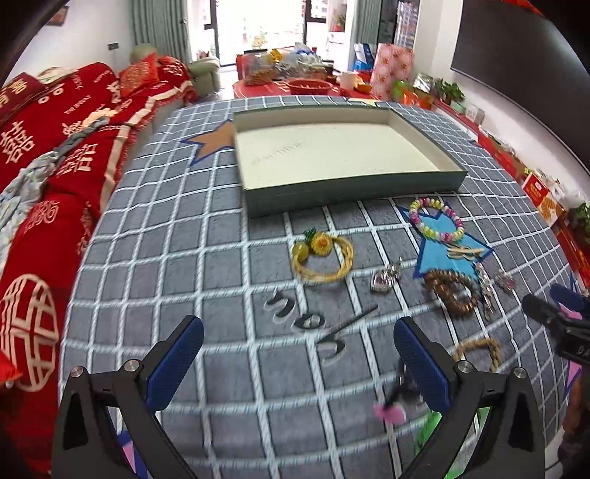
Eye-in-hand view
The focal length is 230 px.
(1) how far is it the spot at pixel (311, 160) to the spot at pixel (207, 278)
Report lengths in cm.
Solution: approximately 18.6 centimeters
(2) How far does the camera sit from the spot at pixel (467, 107), in cm?
Solution: approximately 142.2 centimeters
(3) Work out whether the spot at pixel (180, 275) or the spot at pixel (447, 123) is the more distant one.
Solution: the spot at pixel (447, 123)
(4) How far into the scene is the spot at pixel (311, 160), counting from the camera, in cm?
Solution: approximately 26.4 centimeters
(5) How far from the camera would you say the spot at pixel (207, 278) is, in cm?
Solution: approximately 17.1 centimeters
(6) What's the distance between the spot at pixel (467, 107) and the spot at pixel (186, 132), in cm?
Solution: approximately 249.3 centimeters
(7) how far apart the spot at pixel (250, 118) and the spot at pixel (180, 275)
Report lengths in cm.
Solution: approximately 26.6 centimeters
